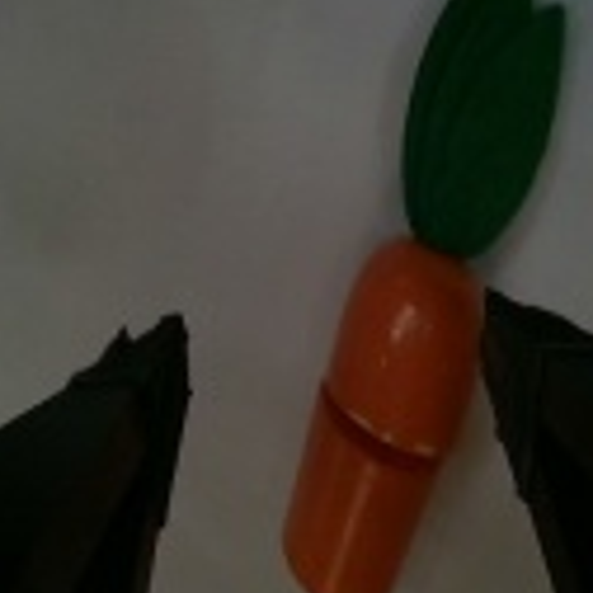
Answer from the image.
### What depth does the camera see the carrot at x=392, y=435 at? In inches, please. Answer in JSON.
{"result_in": 7.6}

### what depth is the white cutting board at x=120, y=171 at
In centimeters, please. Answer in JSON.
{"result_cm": 23.2}

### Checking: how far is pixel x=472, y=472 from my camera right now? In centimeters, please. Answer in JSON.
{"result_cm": 21.7}

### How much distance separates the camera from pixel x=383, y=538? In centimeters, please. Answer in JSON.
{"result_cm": 19.8}

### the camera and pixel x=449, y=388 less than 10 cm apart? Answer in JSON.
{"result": false}

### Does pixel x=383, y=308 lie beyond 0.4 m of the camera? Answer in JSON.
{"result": false}

